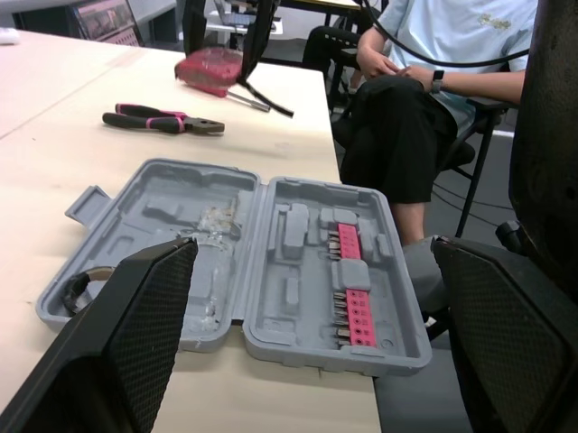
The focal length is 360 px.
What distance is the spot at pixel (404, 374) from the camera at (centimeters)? I'd estimate 21.8 cm.
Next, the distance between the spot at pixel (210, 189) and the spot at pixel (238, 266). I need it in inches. It's about 4.5 in.
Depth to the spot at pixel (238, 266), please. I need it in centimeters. Approximately 27.0 cm.
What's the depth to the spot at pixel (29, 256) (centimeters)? The camera is 27.0 cm from the spot at pixel (29, 256).
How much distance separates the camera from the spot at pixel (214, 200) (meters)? Close to 0.344 m.
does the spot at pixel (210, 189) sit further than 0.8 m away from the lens No.
